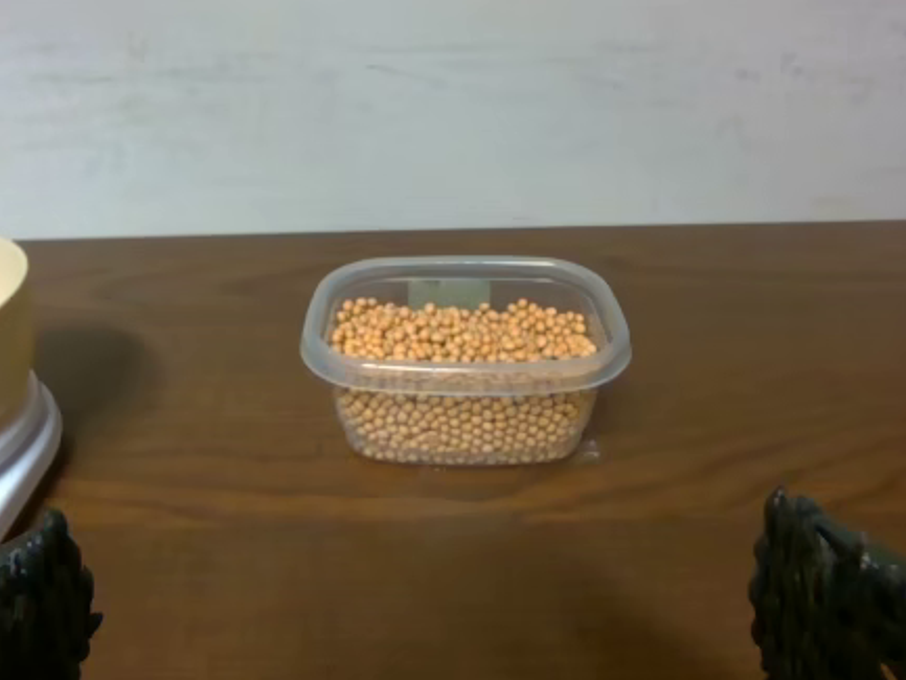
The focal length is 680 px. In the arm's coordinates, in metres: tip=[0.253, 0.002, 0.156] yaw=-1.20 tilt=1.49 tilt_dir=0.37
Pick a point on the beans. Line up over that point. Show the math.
Beans: pixel (467, 337)
Going straight down, the gripper lands: below the image
Offset right in the image: about 0.029 m
Offset up in the image: about 0.255 m
Image right, in the arm's axes = (cos(yaw), sin(yaw)) = (cos(-1.20), sin(-1.20)) = (0.362, -0.932)
Image up, in the arm's axes = (-sin(yaw), cos(yaw)) = (0.932, 0.362)
Move = offset right * image right + offset up * image up = 0.029 * (0.362, -0.932) + 0.255 * (0.932, 0.362) = (0.248, 0.065) m
Goal = tip + move = (0.253, 0.002) + (0.248, 0.065) = (0.501, 0.067) m
Distance to move = sqrt(0.248^2 + 0.065^2) = 0.256 m
Lined up before the move (within 0.02 m)? 0.256 >= 0.02, so no
